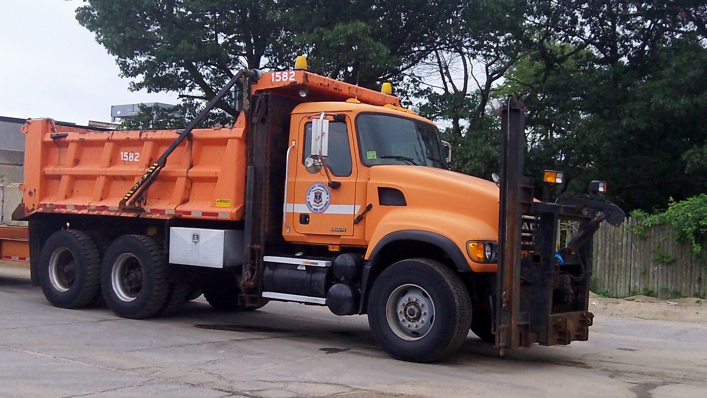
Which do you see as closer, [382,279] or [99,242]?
[382,279]

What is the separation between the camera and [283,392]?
7.39 meters

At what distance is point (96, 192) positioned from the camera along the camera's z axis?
1236 centimetres

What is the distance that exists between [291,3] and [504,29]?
5.49m

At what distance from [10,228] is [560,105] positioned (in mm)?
14027

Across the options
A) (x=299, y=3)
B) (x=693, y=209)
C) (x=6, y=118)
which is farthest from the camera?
(x=6, y=118)

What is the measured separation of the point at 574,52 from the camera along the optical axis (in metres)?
23.5

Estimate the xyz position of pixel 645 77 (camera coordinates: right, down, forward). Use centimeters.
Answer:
(745, -310, 2155)

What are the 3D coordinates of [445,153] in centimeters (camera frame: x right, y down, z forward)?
(118, -58, 1082)

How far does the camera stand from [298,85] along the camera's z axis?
10382 mm

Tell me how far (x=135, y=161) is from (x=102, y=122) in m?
4.94

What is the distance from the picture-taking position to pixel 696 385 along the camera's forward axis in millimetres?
8309

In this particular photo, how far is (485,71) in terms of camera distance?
2543 cm

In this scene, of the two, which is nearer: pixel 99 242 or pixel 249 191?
pixel 249 191

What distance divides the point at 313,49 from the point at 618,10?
820 cm

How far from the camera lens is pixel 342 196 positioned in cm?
973

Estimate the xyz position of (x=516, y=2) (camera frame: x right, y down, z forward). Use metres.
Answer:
(4.21, -5.10, 21.82)

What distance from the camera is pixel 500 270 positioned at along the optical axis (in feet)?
27.6

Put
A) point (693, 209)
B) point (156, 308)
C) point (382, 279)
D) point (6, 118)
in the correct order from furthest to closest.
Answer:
point (6, 118) > point (693, 209) > point (156, 308) > point (382, 279)

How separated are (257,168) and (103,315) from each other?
343 centimetres

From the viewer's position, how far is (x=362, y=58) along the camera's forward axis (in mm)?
20489

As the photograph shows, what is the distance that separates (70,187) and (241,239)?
137 inches
